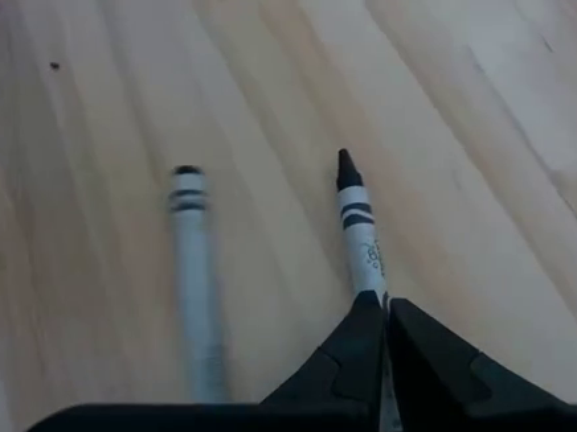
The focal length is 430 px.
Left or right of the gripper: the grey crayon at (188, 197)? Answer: left
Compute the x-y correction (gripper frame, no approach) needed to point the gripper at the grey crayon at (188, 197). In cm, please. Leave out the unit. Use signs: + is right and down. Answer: (-5.2, -2.7)
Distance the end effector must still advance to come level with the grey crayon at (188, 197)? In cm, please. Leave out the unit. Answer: 1.3
